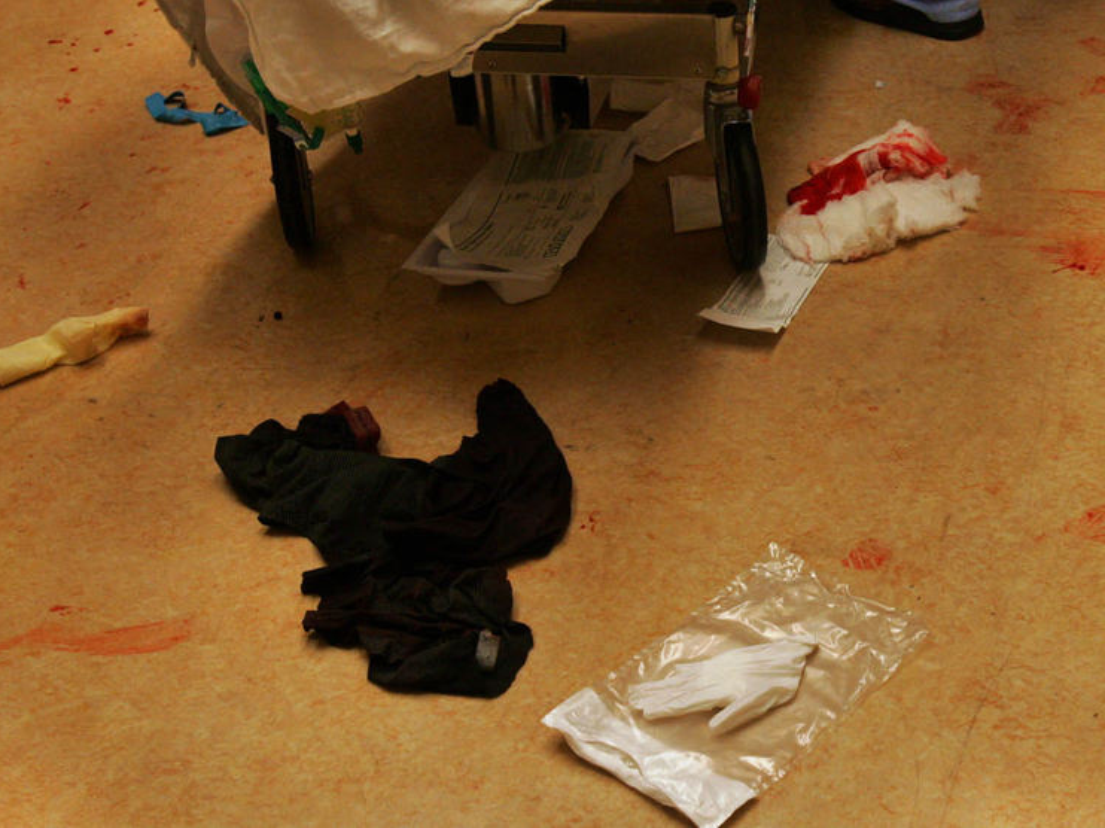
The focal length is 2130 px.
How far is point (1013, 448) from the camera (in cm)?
241.2
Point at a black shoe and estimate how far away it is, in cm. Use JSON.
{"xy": [894, 14], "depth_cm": 322.7}
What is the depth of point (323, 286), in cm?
269.4
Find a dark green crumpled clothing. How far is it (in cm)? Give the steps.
Position in the image: (414, 536)
Edge pixels: (216, 446), (533, 641)
Apparent size = √((533 − 216)² + (641 − 446)²) = 372 px
Physical size ≈ 40.2 cm
Depth = focal length × physical size / apparent size = 2130 × 40.2 / 372 = 230.2 cm
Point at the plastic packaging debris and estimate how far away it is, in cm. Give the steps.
Position in the image: (526, 215)
Edge pixels: (432, 277), (632, 142)
Apparent size = √((632 − 432)² + (277 − 142)²) = 241 px
Physical size ≈ 31.4 cm
Depth = focal length × physical size / apparent size = 2130 × 31.4 / 241 = 277.5 cm
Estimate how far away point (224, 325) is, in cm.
263.1
